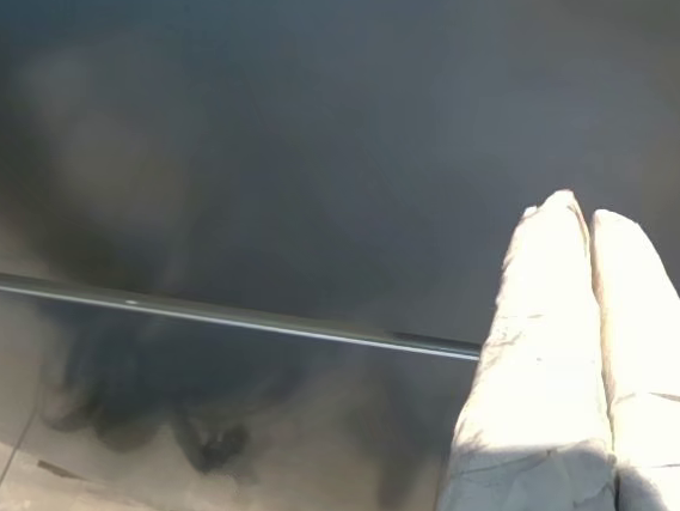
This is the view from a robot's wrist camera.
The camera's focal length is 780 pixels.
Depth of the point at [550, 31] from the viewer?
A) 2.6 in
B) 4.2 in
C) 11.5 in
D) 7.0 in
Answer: D
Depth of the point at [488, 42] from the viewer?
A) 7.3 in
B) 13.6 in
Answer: A
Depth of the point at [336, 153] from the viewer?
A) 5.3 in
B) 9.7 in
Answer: B
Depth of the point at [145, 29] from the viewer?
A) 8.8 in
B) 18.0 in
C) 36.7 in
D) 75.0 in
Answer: A
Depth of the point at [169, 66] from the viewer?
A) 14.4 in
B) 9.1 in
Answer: B
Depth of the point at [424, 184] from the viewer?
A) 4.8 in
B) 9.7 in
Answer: B
